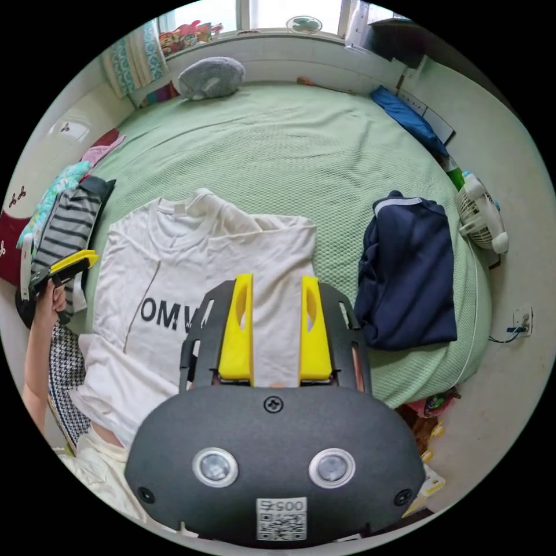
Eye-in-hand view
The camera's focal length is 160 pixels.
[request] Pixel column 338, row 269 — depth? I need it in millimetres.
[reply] ~277 millimetres
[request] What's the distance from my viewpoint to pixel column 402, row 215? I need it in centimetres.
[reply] ~23.9 centimetres
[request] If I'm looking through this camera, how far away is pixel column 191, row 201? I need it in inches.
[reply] ~11.7 inches
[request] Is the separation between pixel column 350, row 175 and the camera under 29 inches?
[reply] yes
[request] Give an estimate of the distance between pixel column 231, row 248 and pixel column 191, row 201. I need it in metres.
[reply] ~0.153 metres
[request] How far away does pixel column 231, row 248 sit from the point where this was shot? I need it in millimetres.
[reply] ~280 millimetres
